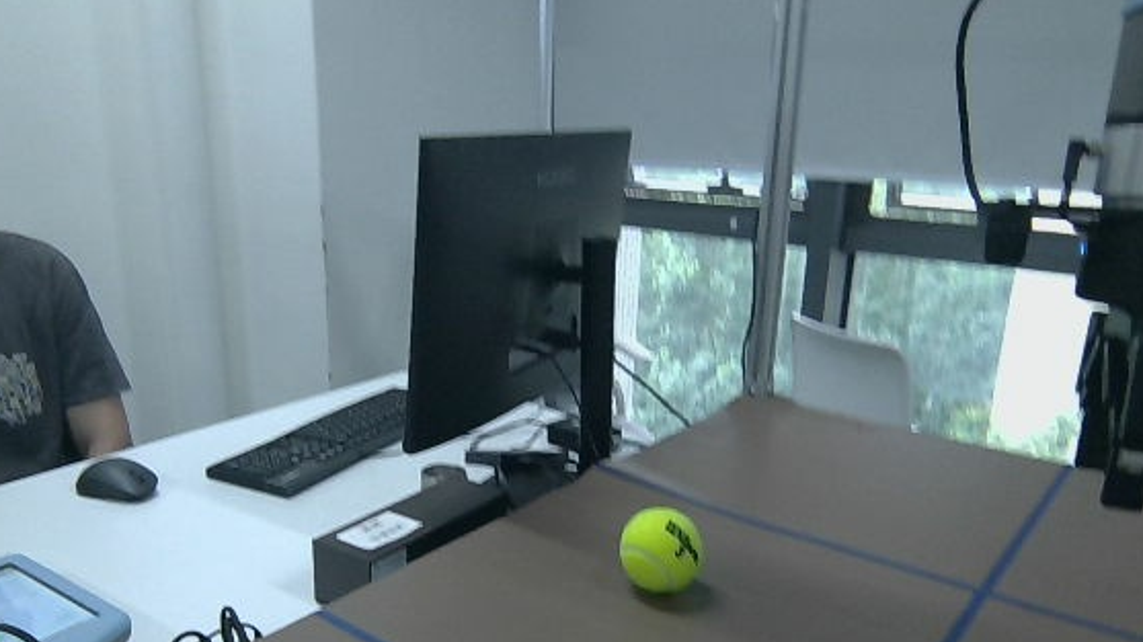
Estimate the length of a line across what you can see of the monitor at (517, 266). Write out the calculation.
True span ≈ 31.8 cm
Edges: (510, 409), (525, 135)
Span in pixels = √((525 − 510)² + (409 − 135)²) = 274 px
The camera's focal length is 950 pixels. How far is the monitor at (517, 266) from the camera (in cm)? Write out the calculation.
Distance from the camera = focal length × true span / span in pixels = 950 × 31.8 / 274 = 110.3 cm
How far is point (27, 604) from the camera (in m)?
0.889
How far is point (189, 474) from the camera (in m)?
1.269
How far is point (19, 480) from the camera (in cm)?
130.6
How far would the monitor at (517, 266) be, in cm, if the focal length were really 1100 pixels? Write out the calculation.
Distance from the camera = focal length × true span / span in pixels = 1100 × 31.8 / 274 = 127.7 cm
